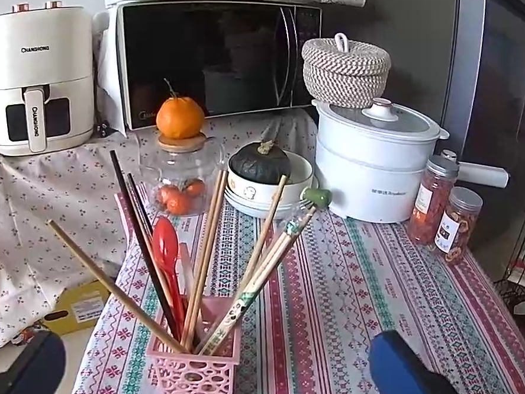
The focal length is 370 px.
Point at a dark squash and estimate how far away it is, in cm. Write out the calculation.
Pixel: (260, 162)
Endpoints: (229, 162), (290, 162)
Apparent span = 290 - 229 = 61 px
Actual span ≈ 10.5 cm
Distance from the camera = focal length × actual span / apparent span = 370 × 10.5 / 61 = 63.7 cm
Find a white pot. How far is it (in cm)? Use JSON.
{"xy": [371, 156], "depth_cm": 53.3}
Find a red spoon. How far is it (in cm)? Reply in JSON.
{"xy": [164, 239], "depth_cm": 30.9}
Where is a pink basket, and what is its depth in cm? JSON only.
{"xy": [194, 383], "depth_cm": 30.7}
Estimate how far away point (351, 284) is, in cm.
49.1
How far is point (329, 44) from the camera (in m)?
0.604
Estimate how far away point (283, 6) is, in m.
0.648
